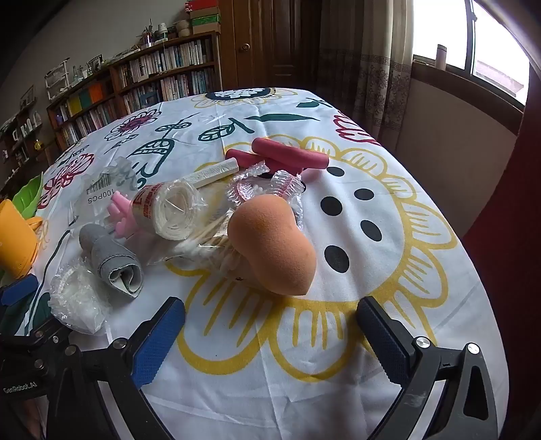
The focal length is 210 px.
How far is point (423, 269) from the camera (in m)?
0.120
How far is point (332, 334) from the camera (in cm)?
10.0
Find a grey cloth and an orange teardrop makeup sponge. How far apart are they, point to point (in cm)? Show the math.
Grey cloth: at (117, 266), depth ≈ 9.5 cm
Orange teardrop makeup sponge: at (263, 233), depth ≈ 9.9 cm
Difference in the image plane ≈ 8.7 cm
Depth difference = 9.9 - 9.5 = 0.4 cm
Distance = √(difference in the image plane² + depth difference²) = √(8.7² + 0.4²) = 8.7 cm
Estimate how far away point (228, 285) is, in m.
0.119
